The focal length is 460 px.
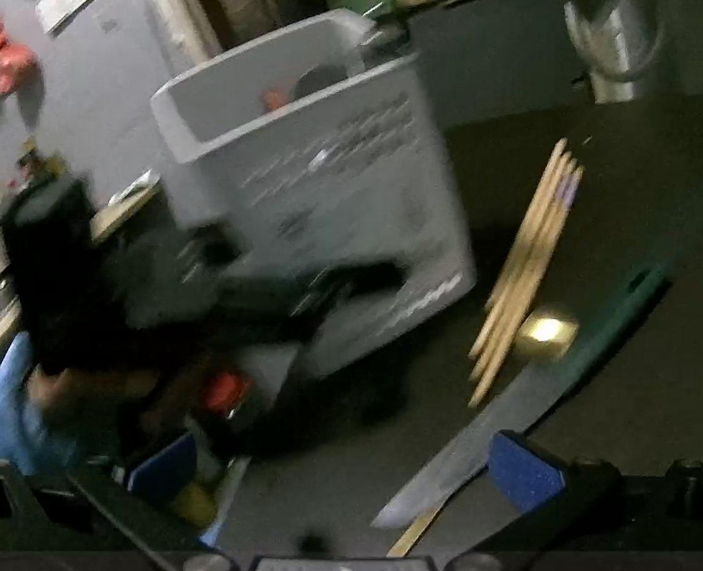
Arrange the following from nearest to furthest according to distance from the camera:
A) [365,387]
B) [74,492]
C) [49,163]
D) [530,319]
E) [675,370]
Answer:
1. [74,492]
2. [675,370]
3. [530,319]
4. [365,387]
5. [49,163]

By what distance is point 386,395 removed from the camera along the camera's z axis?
23.1cm

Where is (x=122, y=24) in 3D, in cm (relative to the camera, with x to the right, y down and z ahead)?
(-46.5, -55.1, 75.9)

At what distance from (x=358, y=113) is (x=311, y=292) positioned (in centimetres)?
8.4

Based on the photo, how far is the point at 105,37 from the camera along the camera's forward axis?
0.779 m

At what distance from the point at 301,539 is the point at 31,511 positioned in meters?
0.142

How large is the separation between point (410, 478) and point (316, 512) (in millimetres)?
45

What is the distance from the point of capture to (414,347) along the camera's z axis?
0.823 feet

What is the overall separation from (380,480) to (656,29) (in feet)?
2.427

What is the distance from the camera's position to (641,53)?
0.567 m

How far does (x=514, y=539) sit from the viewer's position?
0.196ft

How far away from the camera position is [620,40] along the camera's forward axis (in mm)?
592

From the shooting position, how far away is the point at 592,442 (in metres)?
0.166

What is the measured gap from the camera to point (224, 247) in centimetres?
23.9

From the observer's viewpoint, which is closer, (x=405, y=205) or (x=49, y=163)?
(x=405, y=205)

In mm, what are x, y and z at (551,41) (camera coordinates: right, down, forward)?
(490, -610, 951)

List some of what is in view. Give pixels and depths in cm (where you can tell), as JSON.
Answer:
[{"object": "metal vessel", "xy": [616, 34], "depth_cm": 59.1}, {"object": "basket", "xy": [312, 189], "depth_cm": 20.7}, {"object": "gold spoon", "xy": [545, 333], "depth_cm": 20.6}, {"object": "green-handled knife", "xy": [492, 425]}]

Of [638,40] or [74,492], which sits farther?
[638,40]
